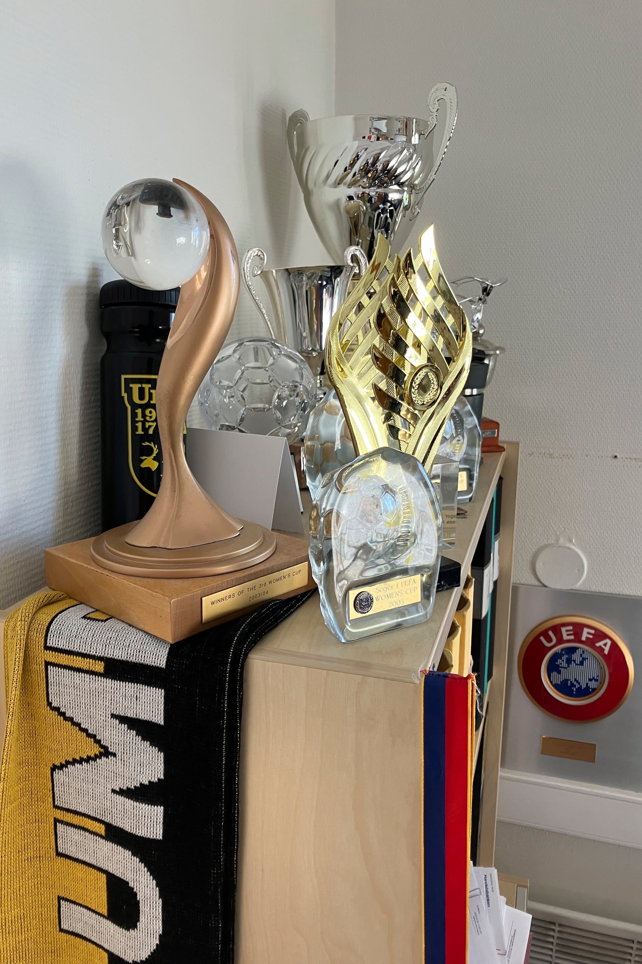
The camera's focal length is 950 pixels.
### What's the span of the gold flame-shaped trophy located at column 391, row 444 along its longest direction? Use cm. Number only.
31.2

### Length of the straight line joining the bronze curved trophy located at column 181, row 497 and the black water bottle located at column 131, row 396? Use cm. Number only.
11.2

